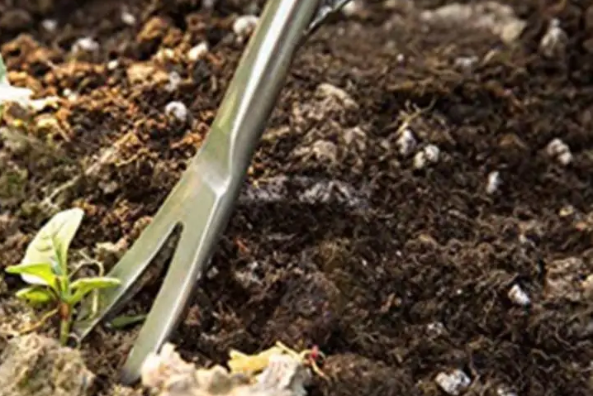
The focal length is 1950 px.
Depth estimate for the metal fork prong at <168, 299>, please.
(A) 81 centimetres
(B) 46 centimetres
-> B
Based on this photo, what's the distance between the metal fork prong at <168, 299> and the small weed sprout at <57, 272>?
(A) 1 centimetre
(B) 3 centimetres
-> B
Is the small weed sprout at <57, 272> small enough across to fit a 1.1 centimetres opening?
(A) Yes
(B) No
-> B
